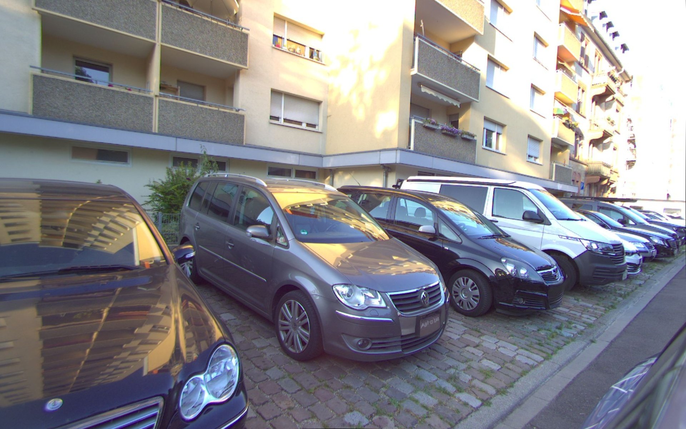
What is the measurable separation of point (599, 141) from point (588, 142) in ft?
10.3

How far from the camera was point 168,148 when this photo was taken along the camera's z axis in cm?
1080

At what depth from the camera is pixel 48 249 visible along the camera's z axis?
3505 millimetres

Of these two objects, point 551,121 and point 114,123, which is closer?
point 114,123

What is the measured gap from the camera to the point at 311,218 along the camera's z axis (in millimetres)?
5193

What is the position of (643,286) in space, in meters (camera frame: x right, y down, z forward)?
(6.30, 1.51, 7.33)

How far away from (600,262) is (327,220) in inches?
184

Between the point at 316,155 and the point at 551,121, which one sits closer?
the point at 316,155

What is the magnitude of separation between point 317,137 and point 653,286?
11480mm

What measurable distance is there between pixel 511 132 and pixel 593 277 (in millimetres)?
13699

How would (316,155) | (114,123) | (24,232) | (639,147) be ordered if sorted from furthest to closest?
(639,147) → (316,155) → (114,123) → (24,232)

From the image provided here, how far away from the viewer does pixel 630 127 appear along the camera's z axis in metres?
36.0

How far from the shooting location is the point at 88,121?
9.80 m

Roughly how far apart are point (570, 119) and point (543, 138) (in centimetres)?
278

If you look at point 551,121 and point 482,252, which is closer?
point 482,252

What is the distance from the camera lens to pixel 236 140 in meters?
12.4

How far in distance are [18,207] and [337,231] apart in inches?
105

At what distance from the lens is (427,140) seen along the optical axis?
12782 mm

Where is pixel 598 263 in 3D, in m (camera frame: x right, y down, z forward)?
(4.40, 0.86, 5.99)

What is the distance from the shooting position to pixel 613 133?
94.4 ft

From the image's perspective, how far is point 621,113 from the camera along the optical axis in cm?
3162

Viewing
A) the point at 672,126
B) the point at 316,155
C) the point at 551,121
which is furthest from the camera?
the point at 672,126

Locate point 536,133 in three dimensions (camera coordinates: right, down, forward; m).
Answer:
(11.32, -4.24, 20.24)
